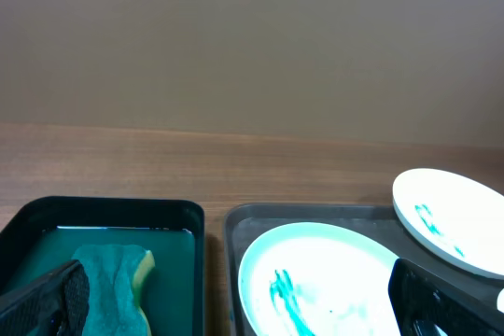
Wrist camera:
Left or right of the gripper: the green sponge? left
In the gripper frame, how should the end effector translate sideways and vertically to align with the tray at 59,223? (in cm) 20.1 centimeters to the left, then 12.9 centimeters down
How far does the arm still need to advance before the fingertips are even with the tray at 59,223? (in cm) 20.3 centimeters
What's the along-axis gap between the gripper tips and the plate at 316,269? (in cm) 17.7 centimeters
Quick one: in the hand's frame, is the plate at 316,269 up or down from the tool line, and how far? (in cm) 17.0 centimeters down
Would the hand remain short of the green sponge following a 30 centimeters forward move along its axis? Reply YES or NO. NO
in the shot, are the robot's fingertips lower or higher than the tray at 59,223 lower
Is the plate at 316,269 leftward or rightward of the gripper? right
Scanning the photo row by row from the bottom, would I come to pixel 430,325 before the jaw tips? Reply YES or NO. YES
